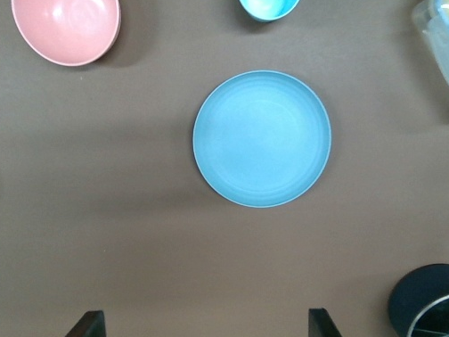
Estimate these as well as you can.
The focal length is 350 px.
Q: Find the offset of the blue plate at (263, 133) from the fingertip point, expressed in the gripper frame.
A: 0.06 m right, then 0.10 m up, then 0.36 m forward
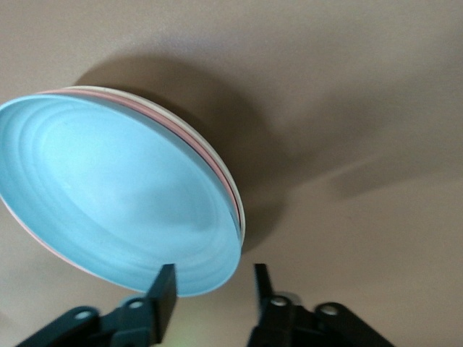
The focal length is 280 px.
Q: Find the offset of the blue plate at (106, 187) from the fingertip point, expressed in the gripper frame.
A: 0.09 m left, then 0.04 m up, then 0.07 m forward
